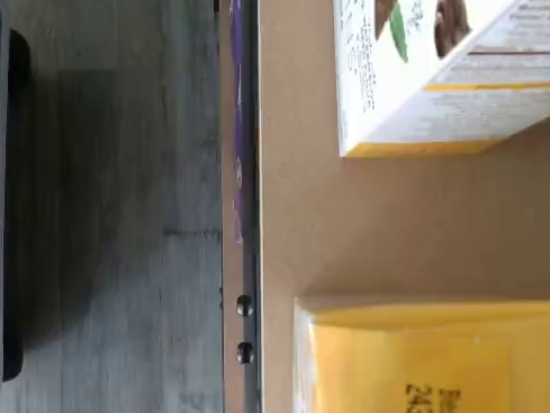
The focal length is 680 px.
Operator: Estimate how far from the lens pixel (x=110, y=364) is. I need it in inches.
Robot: 36.8
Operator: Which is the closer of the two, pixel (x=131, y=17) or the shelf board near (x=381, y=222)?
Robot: shelf board near (x=381, y=222)
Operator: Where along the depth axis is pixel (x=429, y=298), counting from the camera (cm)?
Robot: 24.4
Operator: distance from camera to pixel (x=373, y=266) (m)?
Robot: 0.252
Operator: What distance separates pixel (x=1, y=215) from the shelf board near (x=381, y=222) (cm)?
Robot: 54.5
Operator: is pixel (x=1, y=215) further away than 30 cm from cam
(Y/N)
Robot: Y
